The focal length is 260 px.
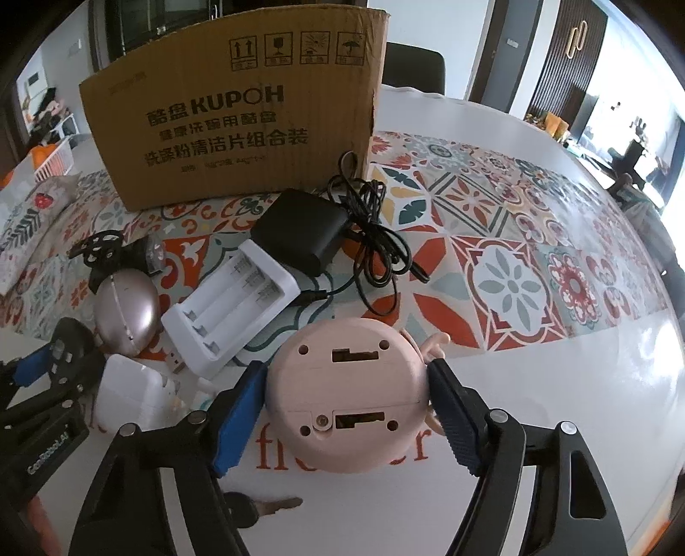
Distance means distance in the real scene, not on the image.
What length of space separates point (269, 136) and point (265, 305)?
114mm

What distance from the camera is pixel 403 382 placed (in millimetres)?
97

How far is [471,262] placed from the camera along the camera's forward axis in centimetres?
18.2

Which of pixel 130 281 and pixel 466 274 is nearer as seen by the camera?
pixel 130 281

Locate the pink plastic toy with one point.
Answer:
[345,398]

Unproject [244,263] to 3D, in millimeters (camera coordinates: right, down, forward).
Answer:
(-60, -18, 148)

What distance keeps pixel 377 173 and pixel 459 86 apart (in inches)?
56.49

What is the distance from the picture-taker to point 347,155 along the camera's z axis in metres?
0.173

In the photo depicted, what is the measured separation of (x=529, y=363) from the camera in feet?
0.468

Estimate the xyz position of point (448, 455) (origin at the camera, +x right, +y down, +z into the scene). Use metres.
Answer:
(0.054, 0.085, 0.114)

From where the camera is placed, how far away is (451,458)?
11.3cm

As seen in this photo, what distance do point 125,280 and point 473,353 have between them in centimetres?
22.0

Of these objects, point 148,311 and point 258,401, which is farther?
point 148,311

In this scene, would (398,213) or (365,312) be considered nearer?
(365,312)

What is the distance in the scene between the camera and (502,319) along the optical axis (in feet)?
0.520

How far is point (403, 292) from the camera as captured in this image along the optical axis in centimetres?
16.3

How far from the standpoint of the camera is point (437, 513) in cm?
9.6

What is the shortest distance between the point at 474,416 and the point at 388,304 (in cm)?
9.4
